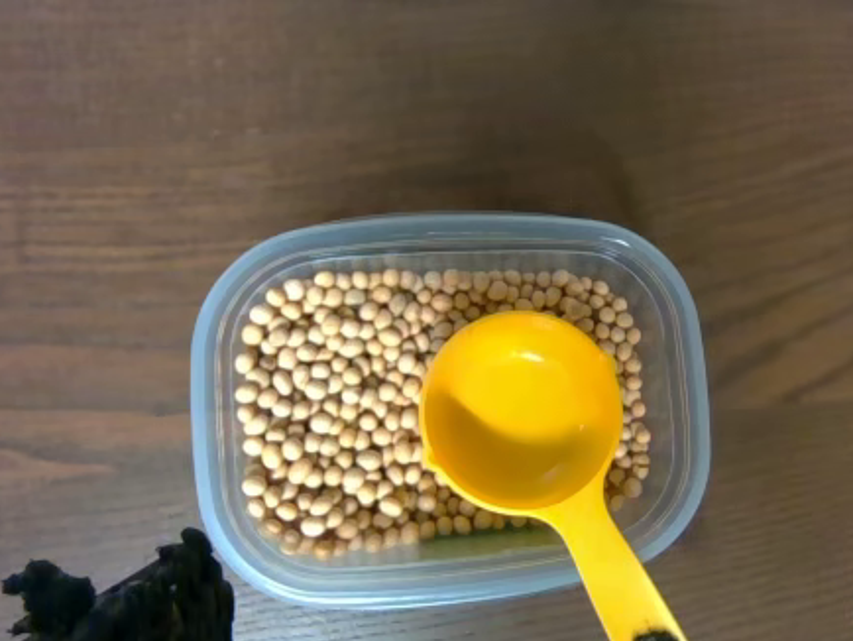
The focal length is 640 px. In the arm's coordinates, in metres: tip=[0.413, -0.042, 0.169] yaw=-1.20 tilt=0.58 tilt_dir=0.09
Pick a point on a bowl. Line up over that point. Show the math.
Bowl: pixel (486, 567)
Where the gripper would land: (462, 505)
Gap right in the picture ≈ 0.008 m
Gap up in the picture ≈ -0.020 m
Picture right, in the arm's axes = (cos(yaw), sin(yaw)) = (cos(-1.20), sin(-1.20)) = (0.362, -0.932)
Picture up, in the arm's axes = (-sin(yaw), cos(yaw)) = (0.932, 0.362)
Move = gap right · picture right + gap up · picture up = 0.008 · (0.362, -0.932) + (-0.020) · (0.932, 0.362) = (-0.016, -0.015) m
Target = tip + move = (0.413, -0.042) + (-0.016, -0.015) = (0.397, -0.057) m
Distance to move = √((-0.016)² + (-0.015)²) = 0.022 m
Lined up before moving (within 0.02 m)? 0.022 ≥ 0.02, so no
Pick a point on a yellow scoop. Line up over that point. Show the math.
Yellow scoop: pixel (521, 421)
Where the gripper would land: (462, 505)
Gap right in the picture ≈ 0.020 m
Gap up in the picture ≈ 0.026 m
Picture right, in the arm's axes = (cos(yaw), sin(yaw)) = (cos(-1.20), sin(-1.20)) = (0.362, -0.932)
Picture up, in the arm's axes = (-sin(yaw), cos(yaw)) = (0.932, 0.362)
Move = gap right · picture right + gap up · picture up = 0.020 · (0.362, -0.932) + 0.026 · (0.932, 0.362) = (0.031, -0.009) m
Target = tip + move = (0.413, -0.042) + (0.031, -0.009) = (0.444, -0.051) m
Distance to move = √(0.031² + (-0.009)²) = 0.032 m
Lined up before moving (within 0.02 m)? 0.032 ≥ 0.02, so no
